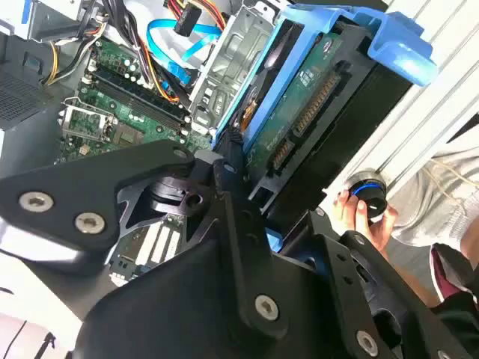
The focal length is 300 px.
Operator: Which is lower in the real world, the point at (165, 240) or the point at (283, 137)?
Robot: The point at (165, 240)
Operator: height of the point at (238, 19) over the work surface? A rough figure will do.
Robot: About 14 centimetres
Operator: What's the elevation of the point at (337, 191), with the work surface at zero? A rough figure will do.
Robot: About 0 centimetres
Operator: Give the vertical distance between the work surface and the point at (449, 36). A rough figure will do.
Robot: About 0 centimetres
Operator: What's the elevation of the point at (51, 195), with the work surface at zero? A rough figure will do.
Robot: About 39 centimetres
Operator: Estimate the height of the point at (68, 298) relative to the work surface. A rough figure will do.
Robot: About 40 centimetres
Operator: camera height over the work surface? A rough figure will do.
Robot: About 44 centimetres
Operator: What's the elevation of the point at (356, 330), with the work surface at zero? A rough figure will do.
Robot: About 40 centimetres
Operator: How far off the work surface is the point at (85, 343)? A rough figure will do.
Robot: About 41 centimetres
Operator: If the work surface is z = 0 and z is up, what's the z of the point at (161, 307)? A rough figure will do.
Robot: About 40 centimetres
